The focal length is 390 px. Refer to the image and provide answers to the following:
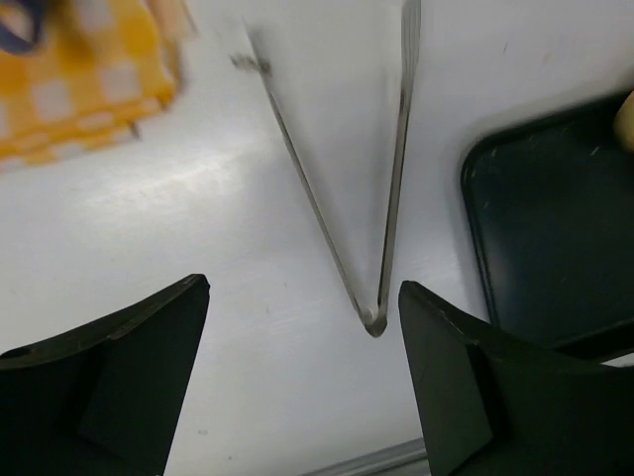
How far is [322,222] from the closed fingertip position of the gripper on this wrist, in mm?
190

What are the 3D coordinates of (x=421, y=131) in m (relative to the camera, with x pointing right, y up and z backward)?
(0.088, 0.092, -0.326)

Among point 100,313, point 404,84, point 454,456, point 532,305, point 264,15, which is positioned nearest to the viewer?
point 454,456

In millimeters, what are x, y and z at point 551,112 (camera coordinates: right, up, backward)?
(200, 110, -329)

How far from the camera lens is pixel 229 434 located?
0.380 meters

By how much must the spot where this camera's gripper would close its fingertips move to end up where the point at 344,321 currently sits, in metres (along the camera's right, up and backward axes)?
(0.031, -0.057, -0.211)

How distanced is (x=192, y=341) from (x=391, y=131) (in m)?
0.250

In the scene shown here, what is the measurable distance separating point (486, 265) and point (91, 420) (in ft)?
1.123

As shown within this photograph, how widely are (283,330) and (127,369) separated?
273 mm

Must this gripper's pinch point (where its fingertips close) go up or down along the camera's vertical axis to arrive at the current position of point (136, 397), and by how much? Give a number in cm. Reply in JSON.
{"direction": "down", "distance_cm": 2.2}

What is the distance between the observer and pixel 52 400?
6.6 centimetres

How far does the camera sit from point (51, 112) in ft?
0.938

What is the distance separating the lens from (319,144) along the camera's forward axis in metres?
0.322

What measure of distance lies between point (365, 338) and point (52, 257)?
0.928 feet

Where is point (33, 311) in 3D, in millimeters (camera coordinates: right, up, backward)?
(-246, -61, -334)

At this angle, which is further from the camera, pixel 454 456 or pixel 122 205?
pixel 122 205

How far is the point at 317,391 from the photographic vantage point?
37.6 cm

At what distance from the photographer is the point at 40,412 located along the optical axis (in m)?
0.063

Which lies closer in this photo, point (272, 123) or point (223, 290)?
point (272, 123)

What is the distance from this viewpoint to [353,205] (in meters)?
0.336

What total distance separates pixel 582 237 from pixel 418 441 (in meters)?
0.258

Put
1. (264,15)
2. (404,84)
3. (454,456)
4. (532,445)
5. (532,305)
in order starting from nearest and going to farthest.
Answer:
(532,445)
(454,456)
(264,15)
(404,84)
(532,305)

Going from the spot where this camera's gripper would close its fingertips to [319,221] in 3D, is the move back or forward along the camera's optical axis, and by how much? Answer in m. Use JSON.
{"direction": "forward", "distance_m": 0.187}

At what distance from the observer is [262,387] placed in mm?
370

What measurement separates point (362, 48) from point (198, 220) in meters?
0.193

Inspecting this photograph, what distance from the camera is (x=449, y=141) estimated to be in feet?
1.081
